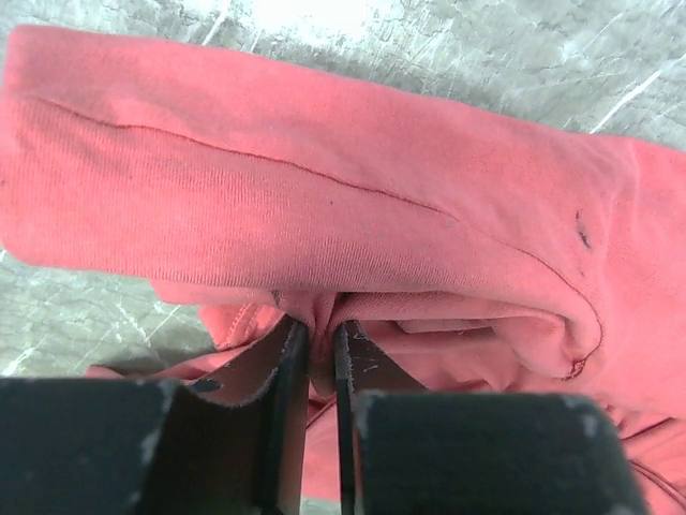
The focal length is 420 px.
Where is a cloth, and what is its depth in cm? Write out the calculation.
Location: (504, 251)
Edges: (321, 392), (388, 88)
Span in the image = sqrt((388 - 321)^2 + (392 - 88)^2) = 311 px
True span ≈ 10.4 cm
Depth = focal length * true span / span in the image = 420 * 10.4 / 311 = 14.0 cm
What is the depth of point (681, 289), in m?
0.173
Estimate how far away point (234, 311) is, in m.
0.176
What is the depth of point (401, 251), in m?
0.123
